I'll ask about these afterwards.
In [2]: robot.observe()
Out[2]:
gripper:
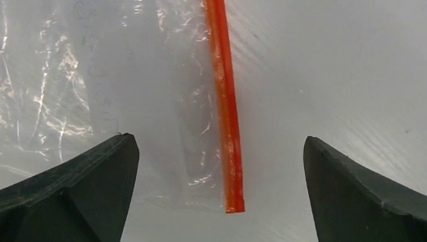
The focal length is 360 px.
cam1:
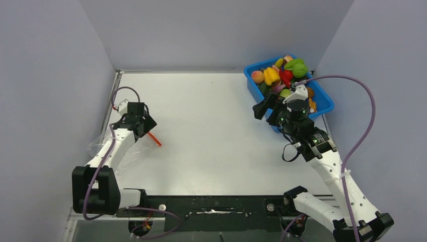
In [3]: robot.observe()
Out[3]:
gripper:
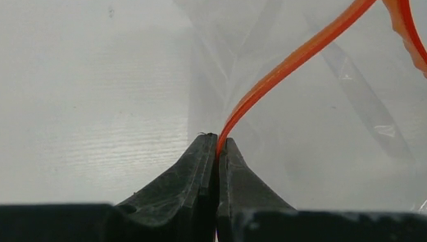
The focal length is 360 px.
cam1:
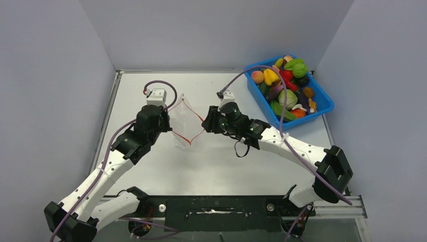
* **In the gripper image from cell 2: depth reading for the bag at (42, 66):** 214 mm
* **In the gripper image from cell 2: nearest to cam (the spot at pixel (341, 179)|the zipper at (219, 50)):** the spot at pixel (341, 179)
